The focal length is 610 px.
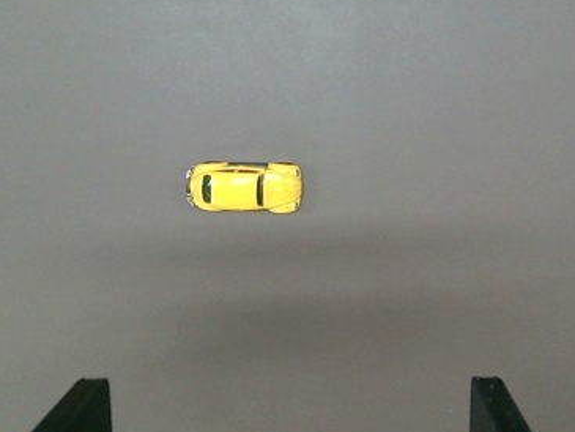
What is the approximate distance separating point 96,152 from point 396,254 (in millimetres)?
312

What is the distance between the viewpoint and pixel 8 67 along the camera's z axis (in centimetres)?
59.4

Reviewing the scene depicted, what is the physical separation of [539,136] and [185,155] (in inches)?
13.84

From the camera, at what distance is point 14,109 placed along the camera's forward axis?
0.601 m

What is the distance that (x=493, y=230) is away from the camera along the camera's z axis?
23.84 inches

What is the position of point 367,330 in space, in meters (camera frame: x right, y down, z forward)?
(0.082, 0.115, 0.628)

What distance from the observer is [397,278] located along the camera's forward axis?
618 millimetres

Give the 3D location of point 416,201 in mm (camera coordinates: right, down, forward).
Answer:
(129, -15, 603)

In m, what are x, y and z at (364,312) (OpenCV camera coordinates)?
(0.079, 0.097, 0.625)

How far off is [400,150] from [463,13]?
147 millimetres

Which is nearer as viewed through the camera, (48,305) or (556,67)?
(556,67)

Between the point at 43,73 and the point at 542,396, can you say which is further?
the point at 542,396

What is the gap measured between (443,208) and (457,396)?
0.645 feet

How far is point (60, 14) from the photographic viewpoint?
1.914 ft

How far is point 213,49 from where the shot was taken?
0.584 meters

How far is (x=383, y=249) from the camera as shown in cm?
61.3

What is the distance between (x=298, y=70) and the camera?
0.585m

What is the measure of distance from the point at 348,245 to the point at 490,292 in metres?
0.153

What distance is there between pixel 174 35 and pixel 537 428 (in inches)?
21.45

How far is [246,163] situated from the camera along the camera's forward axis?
0.602 m
